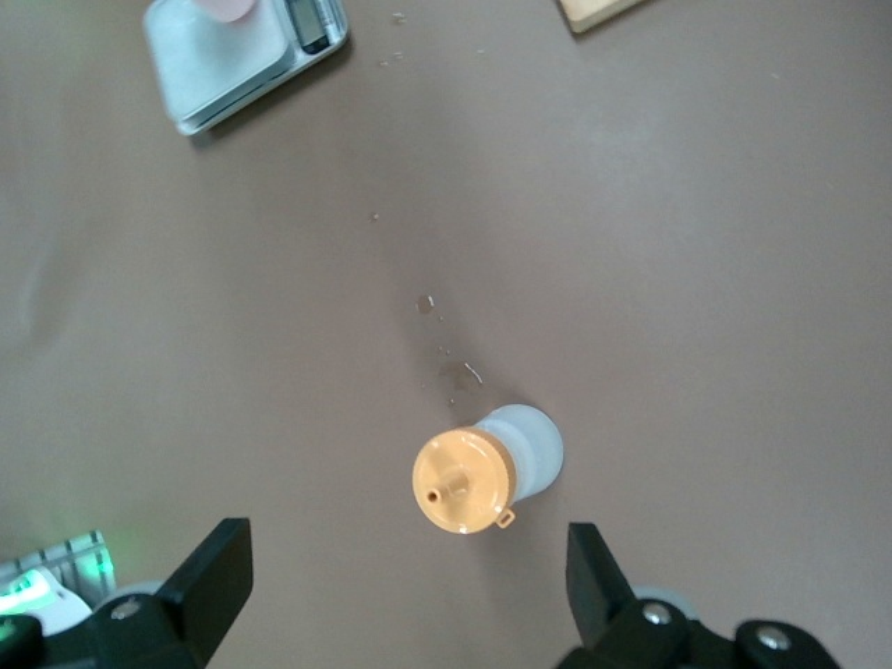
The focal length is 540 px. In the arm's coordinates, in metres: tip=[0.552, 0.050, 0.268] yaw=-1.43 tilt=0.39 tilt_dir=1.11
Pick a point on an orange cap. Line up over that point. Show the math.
Orange cap: pixel (466, 474)
Going straight down, the gripper lands at: (500, 475)
Offset right in the image ~ -0.018 m
Offset up in the image ~ 0.001 m
Image right, in the arm's axes = (cos(yaw), sin(yaw)) = (cos(-1.43), sin(-1.43)) = (0.140, -0.990)
Image up, in the arm's axes = (-sin(yaw), cos(yaw)) = (0.990, 0.140)
Move = offset right * image right + offset up * image up = -0.018 * (0.140, -0.990) + 0.001 * (0.990, 0.140) = (-0.002, 0.018) m
Target = tip + move = (0.552, 0.050) + (-0.002, 0.018) = (0.550, 0.068) m
Distance to move = sqrt((-0.002)**2 + 0.018**2) = 0.018 m
Lined up before moving (within 0.02 m)? 0.018 < 0.02, so yes
